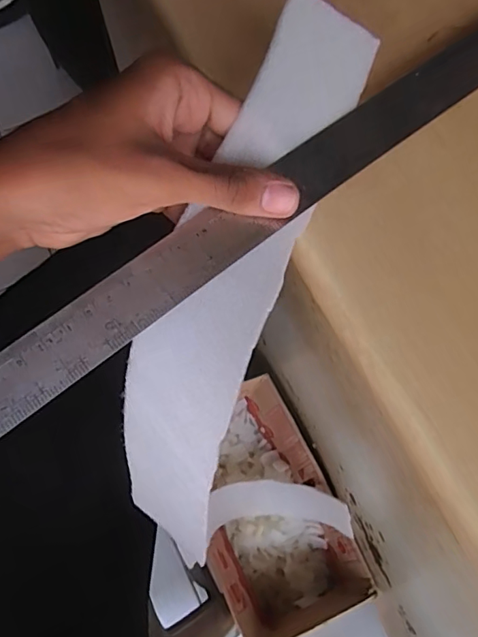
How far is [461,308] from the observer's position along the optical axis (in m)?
0.224

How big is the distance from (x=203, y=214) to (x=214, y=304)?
4.2cm

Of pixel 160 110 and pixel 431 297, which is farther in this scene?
pixel 431 297

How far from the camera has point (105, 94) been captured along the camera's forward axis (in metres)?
0.193

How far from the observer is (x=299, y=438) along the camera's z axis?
2.267ft

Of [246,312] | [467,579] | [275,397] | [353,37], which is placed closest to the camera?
[246,312]

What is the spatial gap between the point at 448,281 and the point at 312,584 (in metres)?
0.602

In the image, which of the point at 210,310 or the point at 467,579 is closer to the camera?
the point at 210,310

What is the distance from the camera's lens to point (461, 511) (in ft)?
0.654

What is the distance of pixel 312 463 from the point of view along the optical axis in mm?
680

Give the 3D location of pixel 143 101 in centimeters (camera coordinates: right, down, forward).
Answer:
(-3.7, -8.3, 19.2)

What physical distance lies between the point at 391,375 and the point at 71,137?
0.161 meters

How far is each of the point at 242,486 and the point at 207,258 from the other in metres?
0.533

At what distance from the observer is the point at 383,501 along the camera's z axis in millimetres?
506

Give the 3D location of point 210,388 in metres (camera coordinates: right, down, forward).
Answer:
(-0.012, 0.030, 0.215)

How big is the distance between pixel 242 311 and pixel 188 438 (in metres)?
0.063

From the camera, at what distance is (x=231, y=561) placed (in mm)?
669

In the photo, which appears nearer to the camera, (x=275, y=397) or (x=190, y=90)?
(x=190, y=90)

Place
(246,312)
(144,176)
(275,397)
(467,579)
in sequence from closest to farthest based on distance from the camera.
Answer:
(144,176) < (246,312) < (467,579) < (275,397)

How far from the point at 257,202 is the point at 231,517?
1.901 ft

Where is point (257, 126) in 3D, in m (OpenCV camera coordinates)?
(0.008, -0.086, 0.224)

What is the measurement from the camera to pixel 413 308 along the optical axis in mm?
225

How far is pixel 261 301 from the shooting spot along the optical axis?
0.212 m
